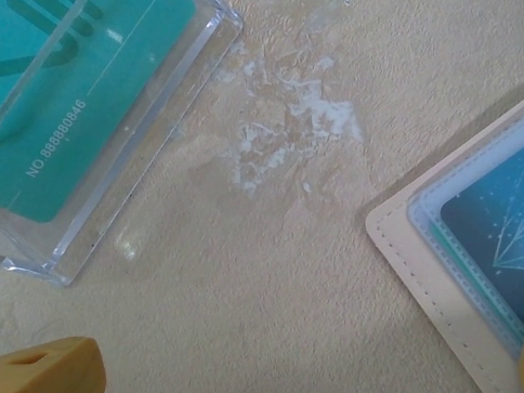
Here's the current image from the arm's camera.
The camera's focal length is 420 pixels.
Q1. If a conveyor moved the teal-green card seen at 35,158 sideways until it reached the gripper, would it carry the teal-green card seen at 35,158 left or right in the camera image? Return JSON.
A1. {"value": "right"}

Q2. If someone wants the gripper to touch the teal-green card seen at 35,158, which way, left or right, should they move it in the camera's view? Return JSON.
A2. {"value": "left"}

